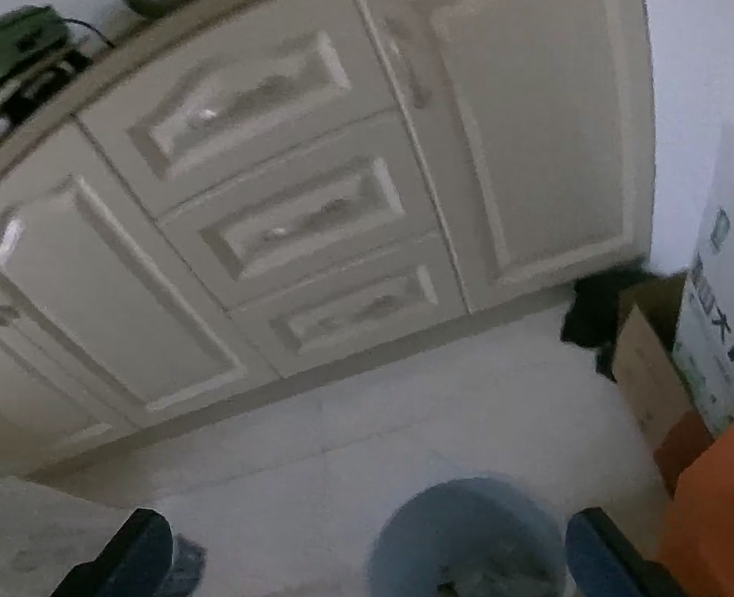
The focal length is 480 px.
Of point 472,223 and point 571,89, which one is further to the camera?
point 472,223

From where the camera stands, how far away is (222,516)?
83.7 cm

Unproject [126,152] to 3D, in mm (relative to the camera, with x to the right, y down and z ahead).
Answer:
(-313, -205, 555)

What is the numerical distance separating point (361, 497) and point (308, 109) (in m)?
0.622

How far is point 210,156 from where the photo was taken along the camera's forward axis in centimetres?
58.8

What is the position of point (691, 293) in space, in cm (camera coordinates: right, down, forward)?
(39.3, -2.2, 48.2)

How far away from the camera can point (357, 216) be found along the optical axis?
689mm

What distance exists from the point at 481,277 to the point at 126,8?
92.3 centimetres

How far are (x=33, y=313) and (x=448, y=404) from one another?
772 millimetres

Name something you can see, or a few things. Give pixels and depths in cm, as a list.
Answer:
- blue bin (473, 590): 55.9 cm
- white floor (298, 438): 90.5 cm

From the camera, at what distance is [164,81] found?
1.652 ft

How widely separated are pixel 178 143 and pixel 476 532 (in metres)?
0.653

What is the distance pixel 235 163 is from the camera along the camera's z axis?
1.977 feet

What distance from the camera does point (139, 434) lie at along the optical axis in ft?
3.299

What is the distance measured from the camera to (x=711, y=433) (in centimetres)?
45.5

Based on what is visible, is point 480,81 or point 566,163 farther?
point 566,163

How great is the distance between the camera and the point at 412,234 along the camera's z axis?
723 millimetres
